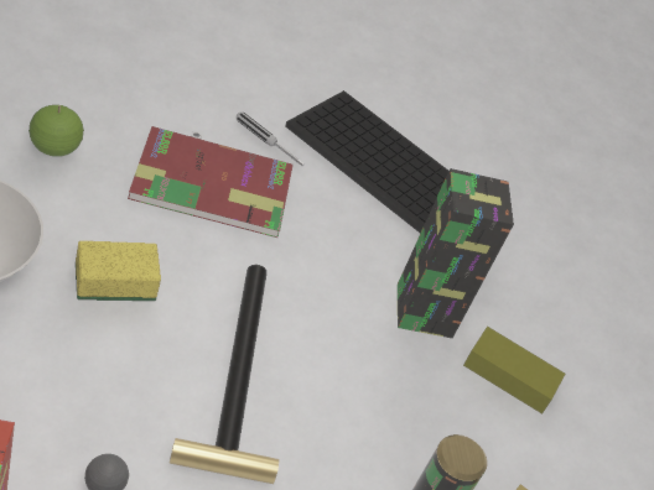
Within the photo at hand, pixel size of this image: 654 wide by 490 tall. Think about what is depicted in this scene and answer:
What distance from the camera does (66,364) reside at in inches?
47.94

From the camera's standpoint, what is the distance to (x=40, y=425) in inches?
45.64

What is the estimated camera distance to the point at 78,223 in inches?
53.57

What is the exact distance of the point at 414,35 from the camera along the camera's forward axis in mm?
1832

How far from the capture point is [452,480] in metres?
1.09

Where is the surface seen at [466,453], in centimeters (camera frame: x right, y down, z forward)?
(13.8, 20.7, 110.2)

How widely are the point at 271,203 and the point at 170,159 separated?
0.473 ft

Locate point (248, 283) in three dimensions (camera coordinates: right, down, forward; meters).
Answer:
(-0.093, 0.046, 1.333)

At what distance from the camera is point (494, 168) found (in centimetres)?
164.5

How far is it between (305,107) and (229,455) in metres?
0.63

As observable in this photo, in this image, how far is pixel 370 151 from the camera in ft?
5.15

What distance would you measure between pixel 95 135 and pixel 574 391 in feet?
2.29

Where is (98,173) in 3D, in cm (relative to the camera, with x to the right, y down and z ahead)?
(-28.9, -9.0, 142.6)

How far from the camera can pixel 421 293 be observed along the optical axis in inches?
52.34

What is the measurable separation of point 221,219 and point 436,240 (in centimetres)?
29.8

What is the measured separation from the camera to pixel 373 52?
176.7 centimetres
